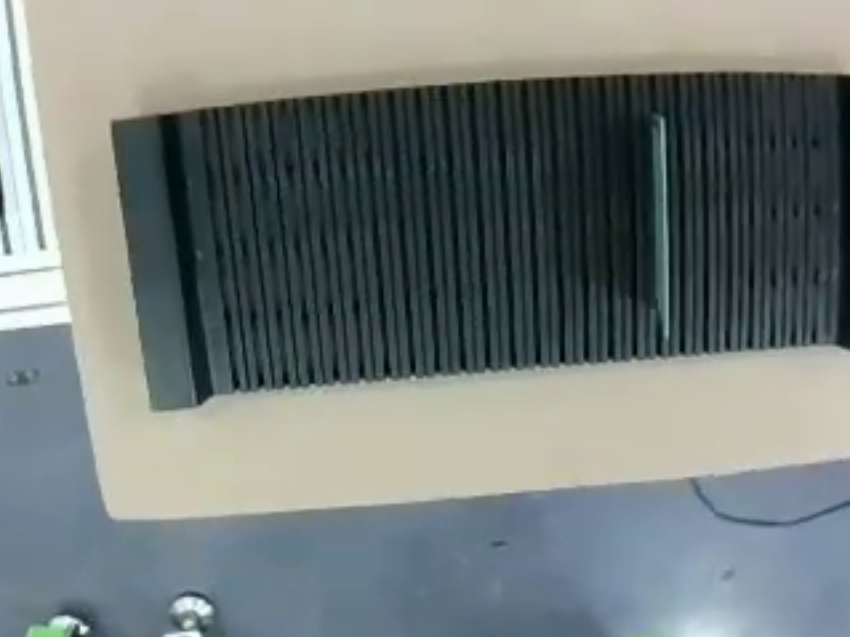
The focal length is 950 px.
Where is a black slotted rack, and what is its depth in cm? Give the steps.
Location: (411, 233)
Opposite edges: (502, 82), (526, 369)
Apparent span = √((526 - 502)² + (369 - 82)²) = 288 px
Actual span ≈ 17.7 cm
Depth = focal length × actual span / apparent span = 950 × 17.7 / 288 = 58.4 cm
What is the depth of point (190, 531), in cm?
164.4
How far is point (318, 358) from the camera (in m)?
0.59
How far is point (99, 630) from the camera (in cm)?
170.9
